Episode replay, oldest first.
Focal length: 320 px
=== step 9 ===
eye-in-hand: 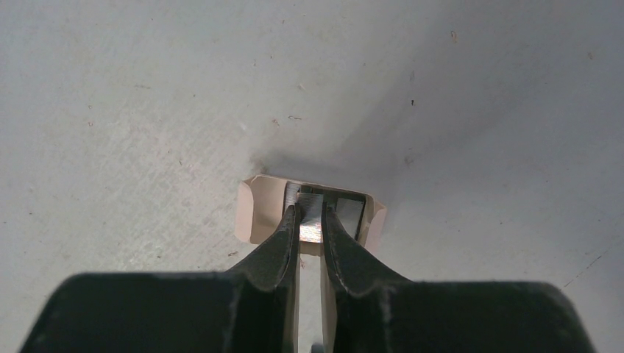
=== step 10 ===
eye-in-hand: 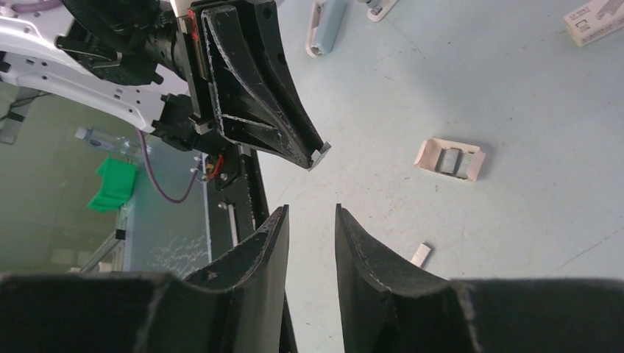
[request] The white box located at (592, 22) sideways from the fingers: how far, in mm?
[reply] right: 241 mm
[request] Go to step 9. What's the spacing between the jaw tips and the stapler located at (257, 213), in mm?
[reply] 26 mm
